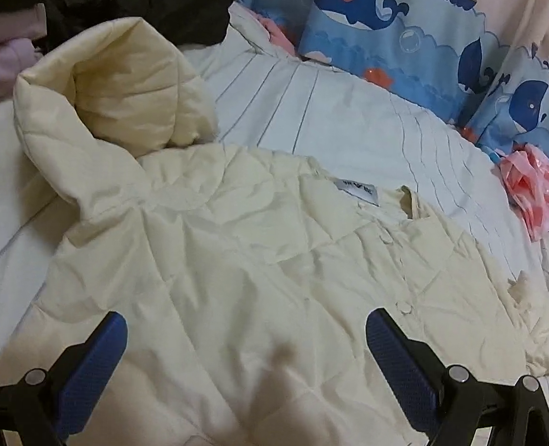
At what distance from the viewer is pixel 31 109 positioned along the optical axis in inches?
4.22

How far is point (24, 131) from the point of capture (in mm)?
108

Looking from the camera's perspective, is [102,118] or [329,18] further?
[329,18]

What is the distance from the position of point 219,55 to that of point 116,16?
0.293m

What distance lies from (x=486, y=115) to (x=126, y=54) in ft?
3.313

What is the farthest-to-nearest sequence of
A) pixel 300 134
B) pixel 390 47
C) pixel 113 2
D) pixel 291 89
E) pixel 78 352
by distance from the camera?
pixel 390 47 → pixel 291 89 → pixel 300 134 → pixel 113 2 → pixel 78 352

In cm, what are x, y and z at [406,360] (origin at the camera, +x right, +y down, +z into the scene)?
(4.3, 4.3, 8.0)

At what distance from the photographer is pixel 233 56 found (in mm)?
593

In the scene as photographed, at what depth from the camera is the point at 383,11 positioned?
2.203ft

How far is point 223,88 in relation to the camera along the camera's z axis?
505mm

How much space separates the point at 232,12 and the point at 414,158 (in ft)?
1.810

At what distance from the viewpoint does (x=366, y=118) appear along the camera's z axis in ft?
1.971

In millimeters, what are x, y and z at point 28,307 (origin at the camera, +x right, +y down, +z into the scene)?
(-162, 55, 138)

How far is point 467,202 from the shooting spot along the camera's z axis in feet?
1.694

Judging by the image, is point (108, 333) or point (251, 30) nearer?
point (108, 333)

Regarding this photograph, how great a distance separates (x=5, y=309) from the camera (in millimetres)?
127

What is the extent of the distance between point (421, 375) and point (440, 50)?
100.8 cm

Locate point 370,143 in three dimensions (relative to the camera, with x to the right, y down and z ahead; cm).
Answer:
(18.5, -15.2, 52.9)

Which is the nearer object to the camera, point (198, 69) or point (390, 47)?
point (198, 69)

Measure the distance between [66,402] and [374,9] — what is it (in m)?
0.992

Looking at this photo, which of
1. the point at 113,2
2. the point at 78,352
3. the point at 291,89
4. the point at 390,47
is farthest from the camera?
the point at 390,47

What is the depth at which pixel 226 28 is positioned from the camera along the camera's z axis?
55.2 cm

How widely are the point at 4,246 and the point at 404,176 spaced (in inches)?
22.11
